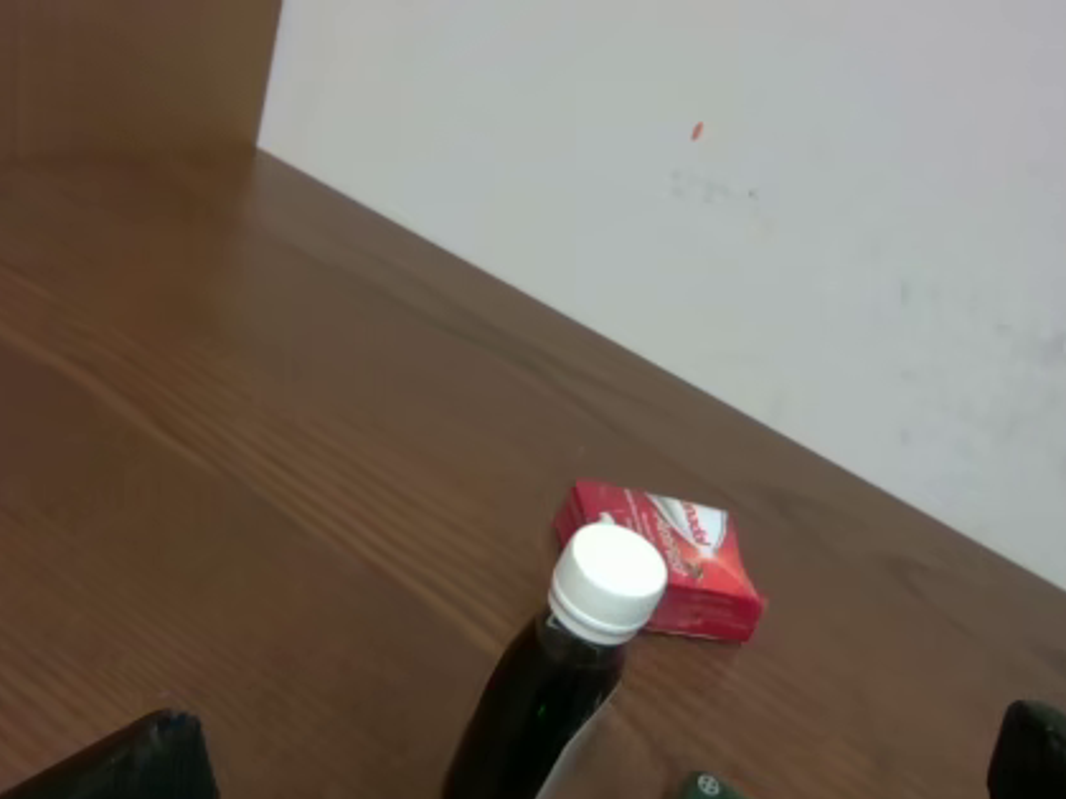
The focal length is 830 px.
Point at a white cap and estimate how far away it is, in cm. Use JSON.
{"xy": [607, 587], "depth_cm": 21.7}
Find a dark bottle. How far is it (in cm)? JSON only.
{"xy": [557, 675], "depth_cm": 22.9}
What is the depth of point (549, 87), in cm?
60.8
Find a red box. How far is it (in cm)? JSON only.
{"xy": [714, 604], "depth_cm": 37.6}
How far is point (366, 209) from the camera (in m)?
0.701
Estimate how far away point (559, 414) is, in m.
0.526
